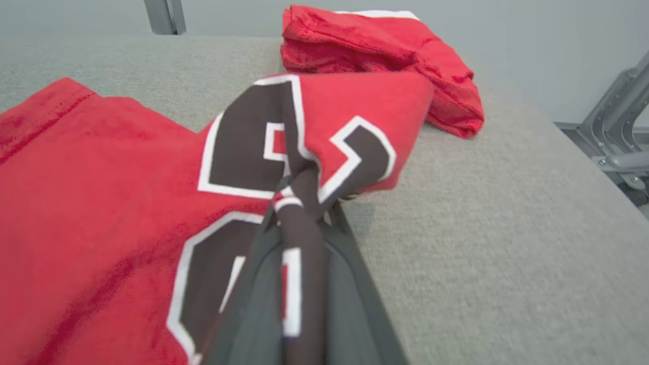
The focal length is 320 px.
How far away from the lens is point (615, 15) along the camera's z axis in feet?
2.08

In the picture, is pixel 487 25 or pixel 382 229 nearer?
pixel 382 229

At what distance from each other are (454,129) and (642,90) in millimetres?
790

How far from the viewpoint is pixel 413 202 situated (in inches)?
7.17

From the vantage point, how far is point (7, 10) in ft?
1.64

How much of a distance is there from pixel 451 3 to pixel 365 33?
19.75 inches

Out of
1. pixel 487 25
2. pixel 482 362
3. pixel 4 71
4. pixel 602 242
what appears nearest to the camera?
pixel 482 362

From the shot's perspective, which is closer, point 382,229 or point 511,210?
point 382,229

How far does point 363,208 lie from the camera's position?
0.571 ft

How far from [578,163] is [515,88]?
0.358ft

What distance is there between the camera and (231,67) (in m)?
0.26

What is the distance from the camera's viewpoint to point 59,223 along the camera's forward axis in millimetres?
132

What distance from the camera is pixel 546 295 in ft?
0.51

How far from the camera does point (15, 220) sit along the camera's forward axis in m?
0.13

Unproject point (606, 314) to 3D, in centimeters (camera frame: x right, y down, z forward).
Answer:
(13.3, 6.2, 15.2)

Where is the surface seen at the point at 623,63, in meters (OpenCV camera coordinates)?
(0.697, -0.276, 0.723)

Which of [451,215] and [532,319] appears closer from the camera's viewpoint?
[532,319]

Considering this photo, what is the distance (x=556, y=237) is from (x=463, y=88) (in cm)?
10.6

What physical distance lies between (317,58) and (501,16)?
23.07 inches

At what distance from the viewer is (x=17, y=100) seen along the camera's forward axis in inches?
7.89

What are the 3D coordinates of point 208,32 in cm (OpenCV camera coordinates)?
(-22.6, -29.2, 58.2)

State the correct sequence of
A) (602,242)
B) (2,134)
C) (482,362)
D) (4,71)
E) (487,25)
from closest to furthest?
(482,362), (2,134), (602,242), (4,71), (487,25)

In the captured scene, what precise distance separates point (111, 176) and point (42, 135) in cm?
5.6
